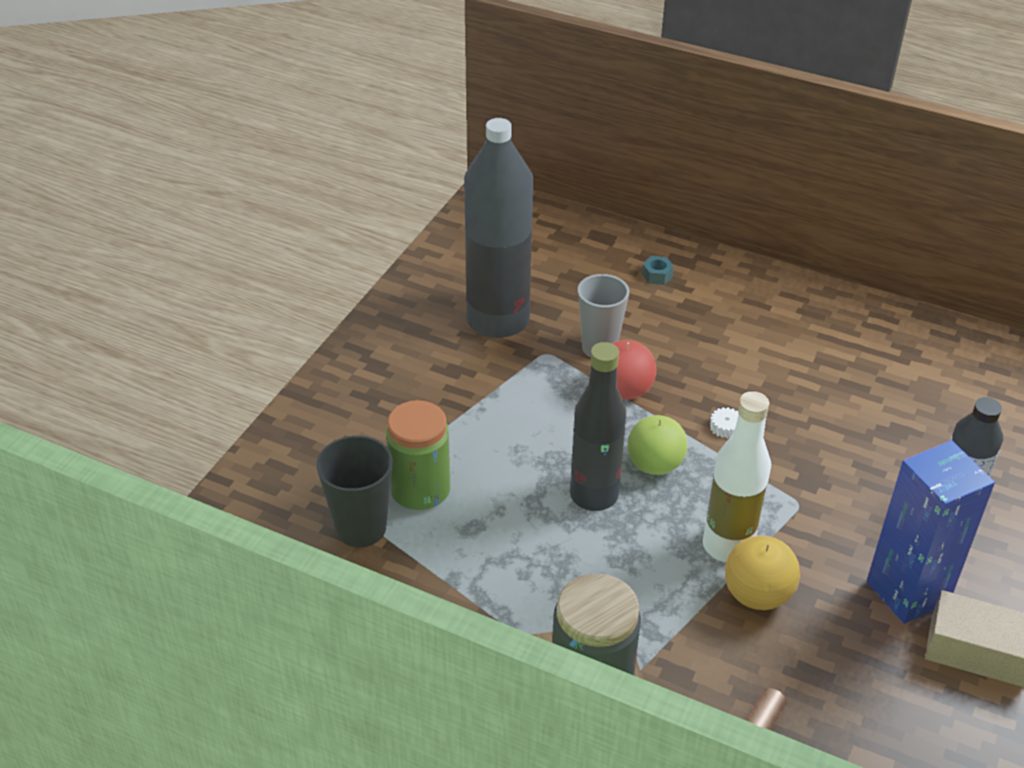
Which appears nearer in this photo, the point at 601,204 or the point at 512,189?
the point at 512,189

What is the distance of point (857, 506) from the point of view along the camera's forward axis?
5.359ft

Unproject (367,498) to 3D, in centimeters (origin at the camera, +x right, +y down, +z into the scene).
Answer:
(-16.1, 12.8, 150.9)

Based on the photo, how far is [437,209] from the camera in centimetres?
365.2

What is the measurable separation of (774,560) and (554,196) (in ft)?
2.66

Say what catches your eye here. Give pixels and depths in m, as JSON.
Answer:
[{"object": "cup", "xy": [354, 471], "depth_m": 1.582}]

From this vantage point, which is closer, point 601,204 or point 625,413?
point 625,413

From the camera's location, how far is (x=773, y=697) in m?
1.41

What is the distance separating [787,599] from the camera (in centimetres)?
149.2

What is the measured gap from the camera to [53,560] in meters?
1.00

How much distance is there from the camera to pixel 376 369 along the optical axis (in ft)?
5.91

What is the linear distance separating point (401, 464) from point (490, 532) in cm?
13.5

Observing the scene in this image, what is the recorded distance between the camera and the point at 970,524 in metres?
1.43

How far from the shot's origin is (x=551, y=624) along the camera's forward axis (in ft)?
4.93

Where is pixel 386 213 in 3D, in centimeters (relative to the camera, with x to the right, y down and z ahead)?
(-33.7, -45.8, 363.7)

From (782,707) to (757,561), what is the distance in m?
0.16

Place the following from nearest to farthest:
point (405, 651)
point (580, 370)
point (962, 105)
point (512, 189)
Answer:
point (405, 651) → point (512, 189) → point (580, 370) → point (962, 105)

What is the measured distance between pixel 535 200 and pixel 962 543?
0.90 metres
